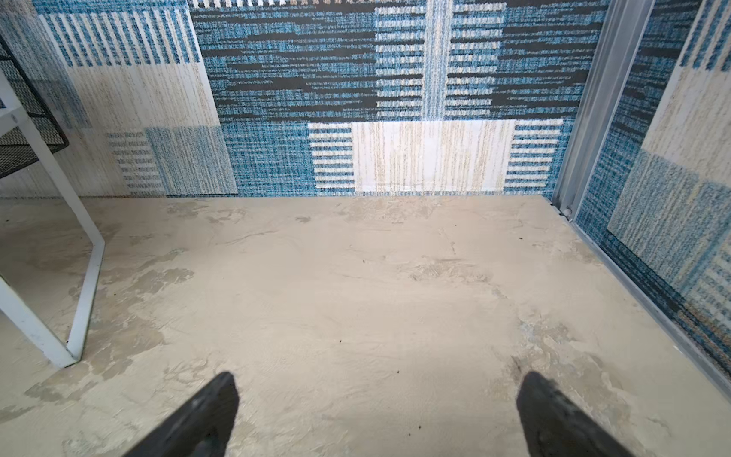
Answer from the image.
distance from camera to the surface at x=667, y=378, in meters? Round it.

0.21 meters

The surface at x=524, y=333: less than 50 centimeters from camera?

Yes

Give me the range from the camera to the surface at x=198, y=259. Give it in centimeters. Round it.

37 centimeters

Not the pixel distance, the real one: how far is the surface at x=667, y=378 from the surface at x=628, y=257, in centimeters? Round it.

20 centimeters

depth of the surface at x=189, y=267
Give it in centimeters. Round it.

35 centimeters

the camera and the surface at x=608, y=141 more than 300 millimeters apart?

Yes

